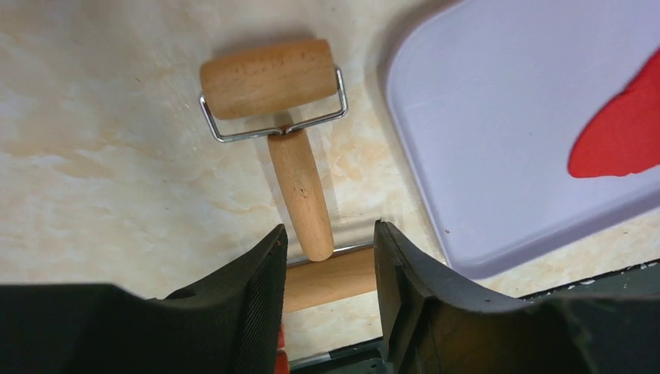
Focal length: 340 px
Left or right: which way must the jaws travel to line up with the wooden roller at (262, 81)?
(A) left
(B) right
A
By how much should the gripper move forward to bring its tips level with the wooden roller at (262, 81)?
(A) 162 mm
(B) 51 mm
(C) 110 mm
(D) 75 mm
B
